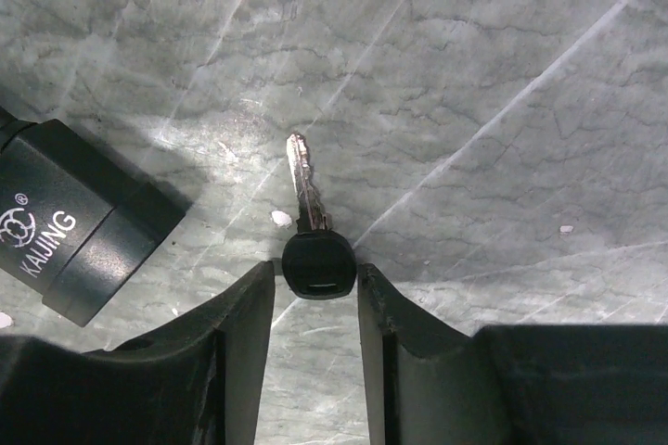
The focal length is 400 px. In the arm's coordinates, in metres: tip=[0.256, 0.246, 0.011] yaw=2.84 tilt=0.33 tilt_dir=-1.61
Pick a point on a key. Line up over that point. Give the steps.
Key: at (317, 259)
Spot straight below the gripper: (316, 271)
Gap right in the image ≈ 0.001 m
Gap up in the image ≈ 0.008 m
Image right, in the arm's axes = (cos(yaw), sin(yaw)) = (cos(2.84), sin(2.84)) = (-0.955, 0.297)
Image up, in the arm's axes = (-sin(yaw), cos(yaw)) = (-0.297, -0.955)
Move = gap right × image right + gap up × image up = 0.001 × (-0.955, 0.297) + 0.008 × (-0.297, -0.955) = (-0.003, -0.007) m
New position = tip + move = (0.256, 0.246) + (-0.003, -0.007) = (0.253, 0.239) m
Length of the move = √((-0.003)² + (-0.007)²) = 0.008 m
Already lined up (within 0.02 m)? 0.008 < 0.02, so yes
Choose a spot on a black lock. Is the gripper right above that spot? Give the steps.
Black lock: at (66, 222)
Spot straight below the gripper: (316, 271)
Gap right in the image ≈ -0.069 m
Gap up in the image ≈ 0.033 m
Image right, in the arm's axes = (cos(yaw), sin(yaw)) = (cos(2.84), sin(2.84)) = (-0.955, 0.297)
Image up, in the arm's axes = (-sin(yaw), cos(yaw)) = (-0.297, -0.955)
Move = gap right × image right + gap up × image up = -0.069 × (-0.955, 0.297) + 0.033 × (-0.297, -0.955) = (0.056, -0.052) m
New position = tip + move = (0.256, 0.246) + (0.056, -0.052) = (0.312, 0.194) m
Length of the move = √(0.056² + (-0.052)²) = 0.076 m
Lined up (within 0.02 m)? 0.076 ≥ 0.02, so no
